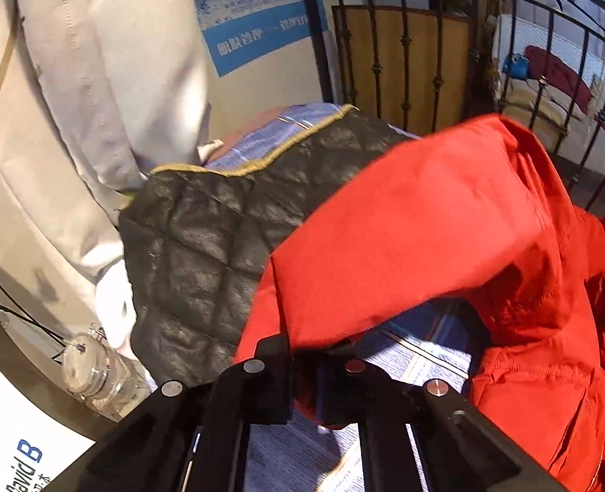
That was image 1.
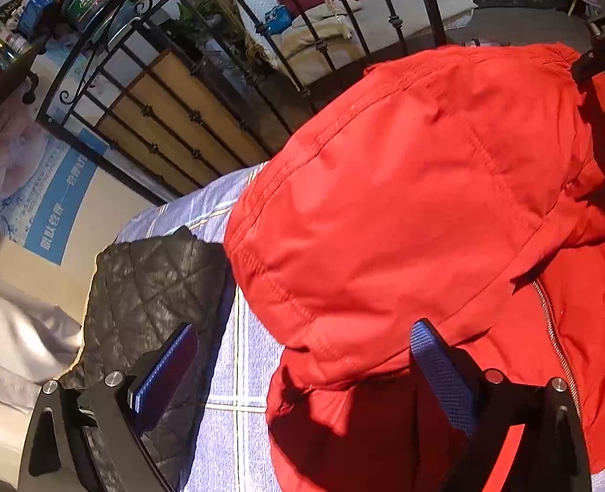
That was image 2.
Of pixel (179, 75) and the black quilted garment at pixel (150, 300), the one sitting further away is pixel (179, 75).
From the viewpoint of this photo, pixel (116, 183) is 0.935 m away.
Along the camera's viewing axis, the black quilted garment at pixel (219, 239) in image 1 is 0.237 m out.
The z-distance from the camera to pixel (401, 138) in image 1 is 0.352 m.
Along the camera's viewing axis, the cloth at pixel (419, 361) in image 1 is 0.265 m out.
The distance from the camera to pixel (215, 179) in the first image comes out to 0.271 m.
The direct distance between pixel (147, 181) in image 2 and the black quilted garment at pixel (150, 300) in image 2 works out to 0.964 m.
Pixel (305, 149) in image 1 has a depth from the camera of 0.324 m.
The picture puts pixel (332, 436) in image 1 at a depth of 0.231 m.
